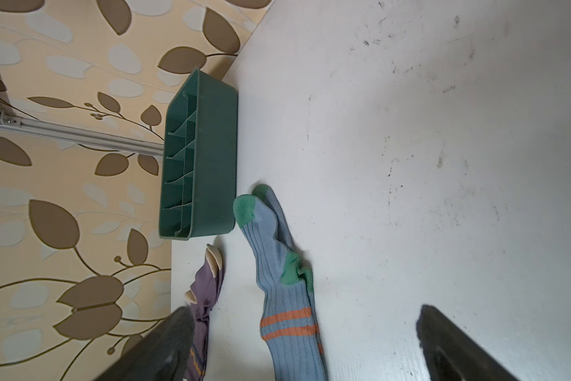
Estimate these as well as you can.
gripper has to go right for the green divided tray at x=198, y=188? No.
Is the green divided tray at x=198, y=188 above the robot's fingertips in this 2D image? Yes.
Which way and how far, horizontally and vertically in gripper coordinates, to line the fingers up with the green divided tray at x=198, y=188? You'd move 180 mm to the left and 98 mm down.
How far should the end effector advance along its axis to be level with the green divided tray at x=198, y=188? It's 301 mm.
